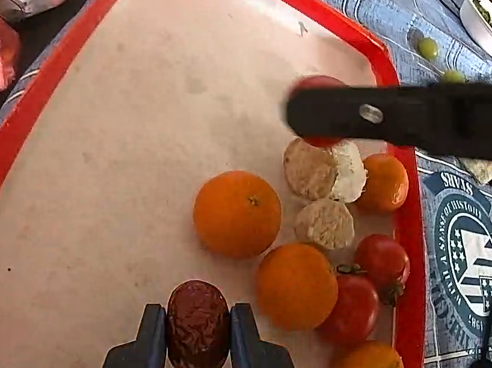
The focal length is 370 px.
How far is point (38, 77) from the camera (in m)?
0.13
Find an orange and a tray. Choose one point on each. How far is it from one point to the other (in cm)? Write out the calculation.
Orange: at (236, 217), depth ≈ 13.8 cm
Tray: at (69, 230), depth ≈ 14.1 cm
Gap across the image ≈ 6.5 cm
Depth gap = 14.1 − 13.8 = 0.3 cm
Straight-line distance = √(gap across the image² + depth gap²) = √(6.5² + 0.3²) = 6.5 cm
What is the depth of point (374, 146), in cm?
22.6
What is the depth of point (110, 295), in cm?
13.7
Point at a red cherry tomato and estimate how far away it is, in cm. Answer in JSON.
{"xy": [350, 322], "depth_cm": 14.5}
